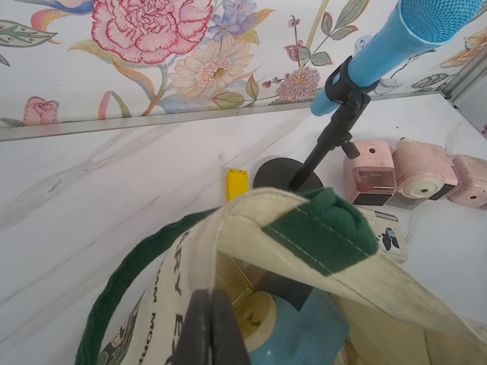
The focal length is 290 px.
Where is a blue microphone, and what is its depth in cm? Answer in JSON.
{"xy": [441, 4], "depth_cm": 20.5}
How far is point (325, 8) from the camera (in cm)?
44.3
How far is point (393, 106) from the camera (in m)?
0.63
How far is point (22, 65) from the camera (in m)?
0.37
